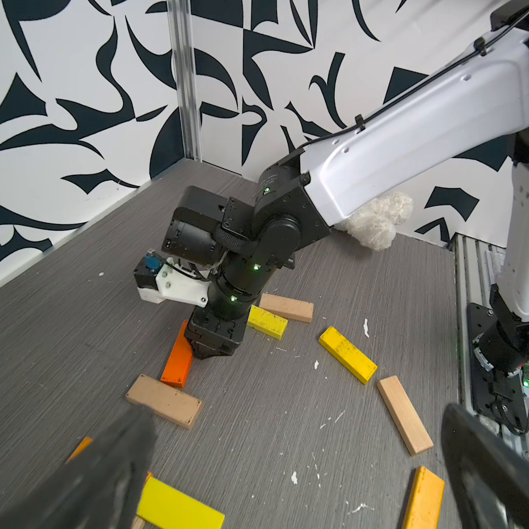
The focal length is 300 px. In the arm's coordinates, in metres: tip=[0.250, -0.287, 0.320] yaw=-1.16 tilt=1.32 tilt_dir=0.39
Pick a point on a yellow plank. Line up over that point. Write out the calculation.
Yellow plank: pixel (428, 488)
Where the gripper would land: below the image
Error right in the image ≈ 0.192 m
Error up in the image ≈ 0.054 m
Image right, in the arm's axes = (cos(yaw), sin(yaw)) = (cos(-1.16), sin(-1.16)) = (0.399, -0.917)
Image up, in the arm's axes = (-sin(yaw), cos(yaw)) = (0.917, 0.399)
Move = error right × image right + error up × image up = 0.192 × (0.399, -0.917) + 0.054 × (0.917, 0.399) = (0.126, -0.155) m
Target = tip + move = (0.250, -0.287) + (0.126, -0.155) = (0.376, -0.442) m
Distance to move = √(0.126² + (-0.155)²) = 0.200 m
Lined up to begin with (within 0.02 m)? 0.200 ≥ 0.02, so no
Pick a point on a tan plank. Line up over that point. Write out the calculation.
Tan plank: pixel (413, 432)
Where the gripper would land: below the image
Error right in the image ≈ 0.190 m
Error up in the image ≈ 0.109 m
Image right, in the arm's axes = (cos(yaw), sin(yaw)) = (cos(-1.16), sin(-1.16)) = (0.399, -0.917)
Image up, in the arm's axes = (-sin(yaw), cos(yaw)) = (0.917, 0.399)
Move = error right × image right + error up × image up = 0.190 × (0.399, -0.917) + 0.109 × (0.917, 0.399) = (0.176, -0.131) m
Target = tip + move = (0.250, -0.287) + (0.176, -0.131) = (0.426, -0.418) m
Distance to move = √(0.176² + (-0.131)²) = 0.219 m
Lined up to begin with (within 0.02 m)? 0.219 ≥ 0.02, so no
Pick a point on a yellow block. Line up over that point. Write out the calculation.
Yellow block: pixel (342, 349)
Where the gripper would land: below the image
Error right in the image ≈ 0.110 m
Error up in the image ≈ 0.216 m
Image right, in the arm's axes = (cos(yaw), sin(yaw)) = (cos(-1.16), sin(-1.16)) = (0.399, -0.917)
Image up, in the arm's axes = (-sin(yaw), cos(yaw)) = (0.917, 0.399)
Move = error right × image right + error up × image up = 0.110 × (0.399, -0.917) + 0.216 × (0.917, 0.399) = (0.242, -0.015) m
Target = tip + move = (0.250, -0.287) + (0.242, -0.015) = (0.492, -0.302) m
Distance to move = √(0.242² + (-0.015)²) = 0.242 m
Lined up to begin with (within 0.02 m)? 0.242 ≥ 0.02, so no
